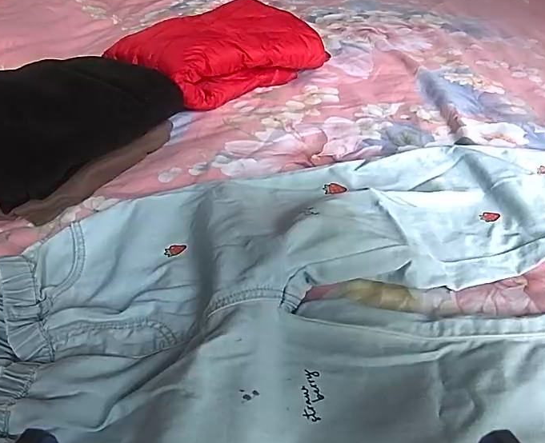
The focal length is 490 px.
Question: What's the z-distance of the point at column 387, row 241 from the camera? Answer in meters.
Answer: about 0.335 m

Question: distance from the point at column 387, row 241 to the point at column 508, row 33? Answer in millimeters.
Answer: about 717 mm

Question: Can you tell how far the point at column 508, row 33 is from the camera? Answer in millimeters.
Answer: about 817 mm

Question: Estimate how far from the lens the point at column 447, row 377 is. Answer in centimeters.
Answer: about 27.5 cm

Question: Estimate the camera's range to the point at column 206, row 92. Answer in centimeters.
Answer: about 58.3 cm

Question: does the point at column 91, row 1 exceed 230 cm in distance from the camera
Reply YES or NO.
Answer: NO

